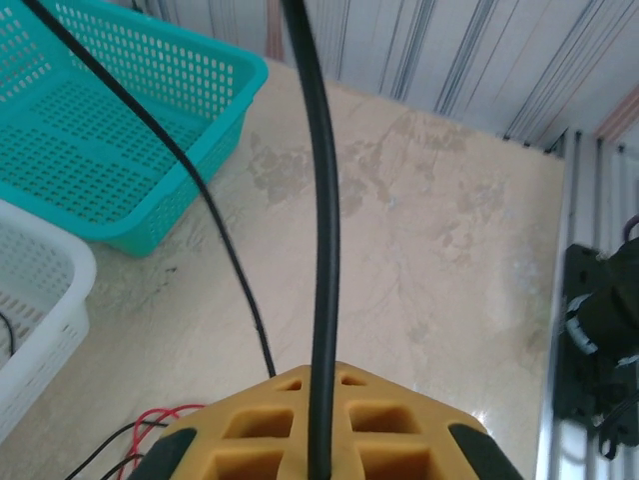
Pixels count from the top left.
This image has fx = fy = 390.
In camera coordinates, the point at (149, 432) has a depth of 0.316 metres.
Measured from the camera, the point at (353, 26) is 0.573 metres away.
Looking through the camera, the point at (298, 213) is about 0.444 metres away.
The depth at the point at (475, 332) is 0.385 metres.
The point at (49, 271) sits 0.322 metres from the camera.
In this image, the depth of the point at (480, 56) is roughly 0.534 metres.
